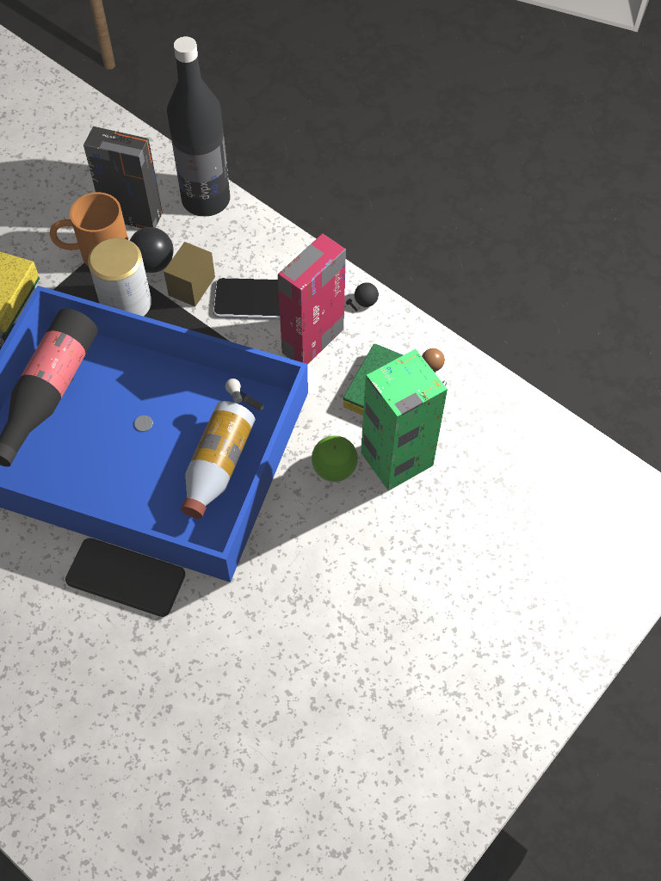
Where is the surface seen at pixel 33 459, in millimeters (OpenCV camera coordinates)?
(-401, 26, 1521)

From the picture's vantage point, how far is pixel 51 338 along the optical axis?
1.504m

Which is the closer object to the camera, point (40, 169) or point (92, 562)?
point (92, 562)

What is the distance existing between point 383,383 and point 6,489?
496 mm

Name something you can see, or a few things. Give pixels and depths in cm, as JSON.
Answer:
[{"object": "box", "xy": [312, 299], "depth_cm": 148.1}]

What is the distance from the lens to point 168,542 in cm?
139.0

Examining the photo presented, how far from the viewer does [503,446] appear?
154.0 cm

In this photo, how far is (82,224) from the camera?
166.3 centimetres

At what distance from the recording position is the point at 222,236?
1713mm

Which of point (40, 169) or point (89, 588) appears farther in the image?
point (40, 169)

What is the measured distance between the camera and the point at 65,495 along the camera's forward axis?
58.87 inches

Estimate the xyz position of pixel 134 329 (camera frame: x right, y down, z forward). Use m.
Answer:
(-0.274, -0.155, 1.573)

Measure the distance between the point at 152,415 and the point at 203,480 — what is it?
16.0cm

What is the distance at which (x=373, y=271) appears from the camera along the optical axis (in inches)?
98.44

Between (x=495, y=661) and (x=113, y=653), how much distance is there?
0.474 m

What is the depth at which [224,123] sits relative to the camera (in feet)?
8.897

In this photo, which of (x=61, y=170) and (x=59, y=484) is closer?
(x=59, y=484)

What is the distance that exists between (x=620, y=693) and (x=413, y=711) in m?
0.814
